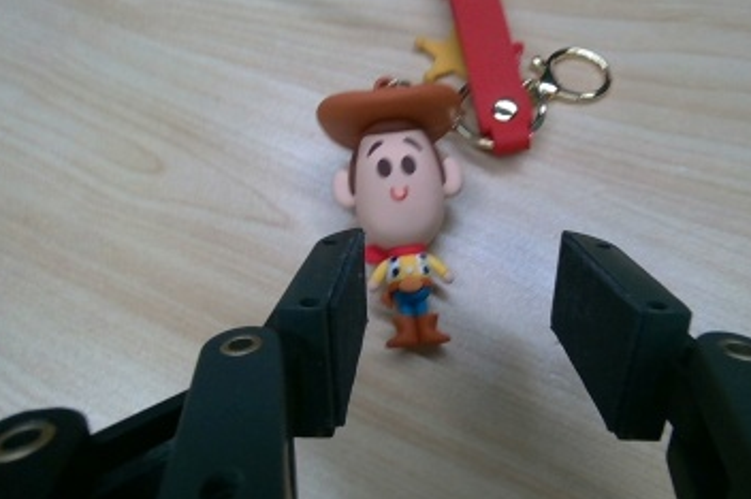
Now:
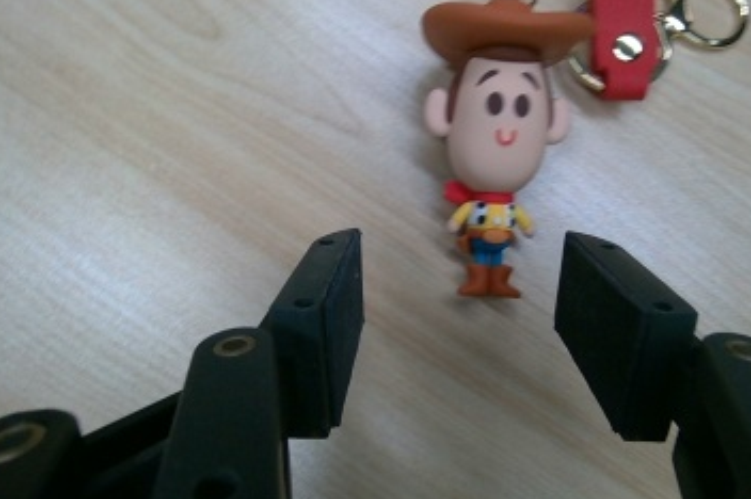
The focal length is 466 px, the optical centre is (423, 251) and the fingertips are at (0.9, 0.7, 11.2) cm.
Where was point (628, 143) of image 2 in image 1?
[531, 188]
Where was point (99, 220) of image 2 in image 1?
[50, 342]
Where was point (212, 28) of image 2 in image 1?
[155, 165]
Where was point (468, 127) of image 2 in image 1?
[367, 193]
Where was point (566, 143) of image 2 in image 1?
[473, 198]
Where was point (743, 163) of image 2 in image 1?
[643, 185]
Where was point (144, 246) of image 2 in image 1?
[90, 358]
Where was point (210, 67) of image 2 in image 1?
[153, 194]
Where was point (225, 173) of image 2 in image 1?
[166, 279]
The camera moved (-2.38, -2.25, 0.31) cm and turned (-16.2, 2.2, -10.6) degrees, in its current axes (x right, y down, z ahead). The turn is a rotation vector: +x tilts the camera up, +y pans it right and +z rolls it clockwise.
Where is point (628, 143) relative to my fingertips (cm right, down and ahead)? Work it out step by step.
In image 1: (531, 188)
Lens distortion: small
Corrected for the turn = (531, 188) rotated by (16.2, -2.2, 10.6) degrees = (543, 68)
Disparity in x = 543 - 628 = -85 px
Pixels from centre = 543 - 423 = 120 px
Depth = (focal length * move right - pixels from centre * move ahead) / disparity = (466 * (-2.38) - 120 * 0.31) / (-85) = (-1109.08 - 37.2) / (-85) = -1146.28 / (-85) = 13.5 cm
Right of the camera = (x - centre x) * depth / focal length = (628 - 423) * 13.5 / 466 = 5.9 cm
Down from the camera = (y - centre y) * depth / focal length = (143 - 251) * 13.5 / 466 = -3.1 cm
Offset = (right, down, depth) - fingertips = (5.9, -3.1, 13.5) - (0.9, 0.7, 11.2) = (5.0, -3.8, 2.3) cm
Would closing now pinch that exact spot? no
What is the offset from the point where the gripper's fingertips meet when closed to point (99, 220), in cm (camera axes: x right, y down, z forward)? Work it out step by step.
In image 1: (50, 342)
Lens distortion: small
Corrected for the turn = (50, 342) rotated by (16.2, -2.2, 10.6) degrees = (19, 136)
Disparity in y = 136 - 220 = -84 px
Pixels from centre = 136 - 251 = -115 px
Depth = (focal length * move down - pixels from centre * move ahead) / disparity = (466 * (-2.25) - (-115) * 0.31) / (-84) = (-1048.5 - (-35.65)) / (-84) = -1012.85 / (-84) = 12.1 cm
Right of the camera ≈ -8.6 cm
Down from the camera ≈ -0.8 cm
Offset = (right, down, depth) - fingertips = (-8.6, -0.8, 12.1) - (0.9, 0.7, 11.2) = (-9.5, -1.5, 0.9) cm
Would closing now pinch that exact spot? no
